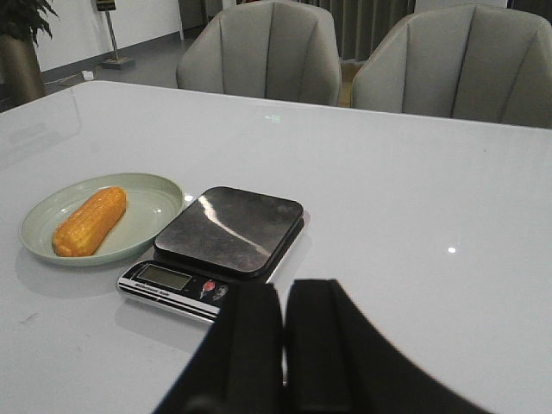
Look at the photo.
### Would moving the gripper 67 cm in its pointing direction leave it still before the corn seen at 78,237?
Nope.

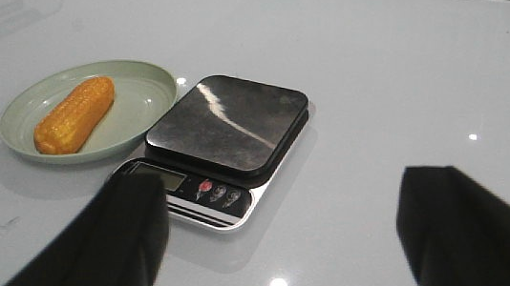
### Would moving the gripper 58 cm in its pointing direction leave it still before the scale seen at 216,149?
Nope.

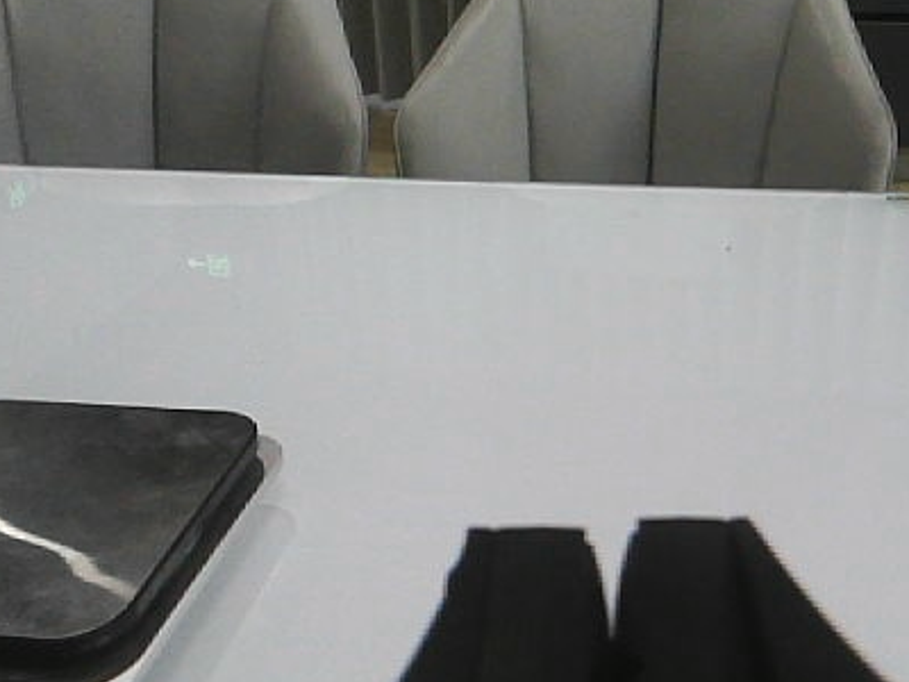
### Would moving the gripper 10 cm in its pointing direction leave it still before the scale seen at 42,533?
Yep.

